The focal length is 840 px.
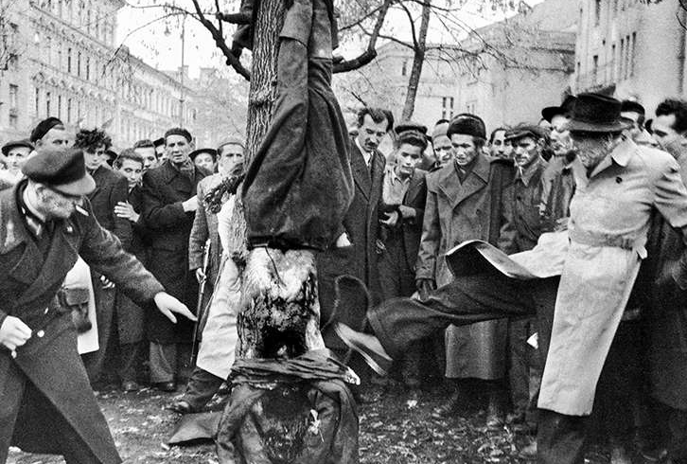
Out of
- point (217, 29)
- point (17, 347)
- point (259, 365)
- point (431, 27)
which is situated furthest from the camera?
point (431, 27)

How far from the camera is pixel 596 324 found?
15.0ft

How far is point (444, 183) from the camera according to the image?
7.36 m

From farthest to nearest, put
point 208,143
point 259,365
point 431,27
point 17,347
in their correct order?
1. point 208,143
2. point 431,27
3. point 259,365
4. point 17,347

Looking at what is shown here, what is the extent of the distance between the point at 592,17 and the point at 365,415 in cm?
4234

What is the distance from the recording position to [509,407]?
23.1 ft

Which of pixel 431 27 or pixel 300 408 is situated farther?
pixel 431 27

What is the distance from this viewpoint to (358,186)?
7269 mm

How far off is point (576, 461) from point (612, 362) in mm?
1053

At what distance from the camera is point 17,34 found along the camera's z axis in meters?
11.8

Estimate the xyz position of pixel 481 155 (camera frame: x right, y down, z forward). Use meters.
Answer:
(1.20, -0.67, 7.31)

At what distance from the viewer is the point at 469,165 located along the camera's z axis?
7266mm

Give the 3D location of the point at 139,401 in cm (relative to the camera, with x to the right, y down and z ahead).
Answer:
(-183, 151, 750)

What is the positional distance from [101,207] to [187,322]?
1365 millimetres

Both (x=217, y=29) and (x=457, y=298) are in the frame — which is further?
(x=217, y=29)

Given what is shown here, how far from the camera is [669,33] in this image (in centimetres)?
3291

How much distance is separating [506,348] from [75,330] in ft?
12.5

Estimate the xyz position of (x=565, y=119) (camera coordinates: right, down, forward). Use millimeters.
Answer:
(1881, -950, 7095)

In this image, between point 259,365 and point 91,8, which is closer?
point 259,365

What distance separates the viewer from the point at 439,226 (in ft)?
24.5

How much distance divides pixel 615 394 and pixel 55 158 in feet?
12.7

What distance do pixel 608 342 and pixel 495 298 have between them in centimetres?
70

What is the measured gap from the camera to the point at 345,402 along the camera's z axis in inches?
195
